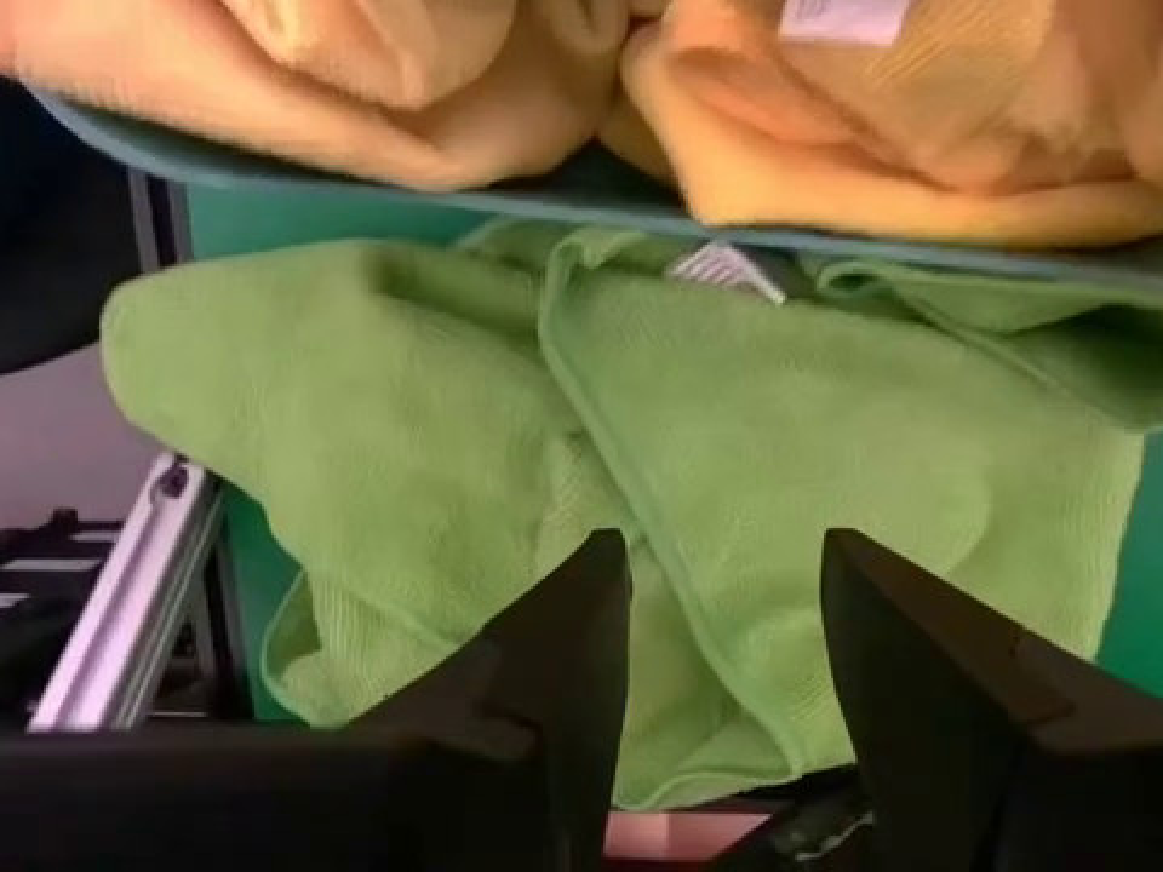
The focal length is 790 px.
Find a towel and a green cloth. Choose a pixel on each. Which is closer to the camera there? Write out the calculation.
Towel: at (434, 95), depth ≈ 14.3 cm
Green cloth: at (495, 398), depth ≈ 22.1 cm
Comparison: 14.3 < 22.1
Closer to the camera: towel
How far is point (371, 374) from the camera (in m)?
0.23
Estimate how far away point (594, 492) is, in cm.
21.7
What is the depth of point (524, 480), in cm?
22.2
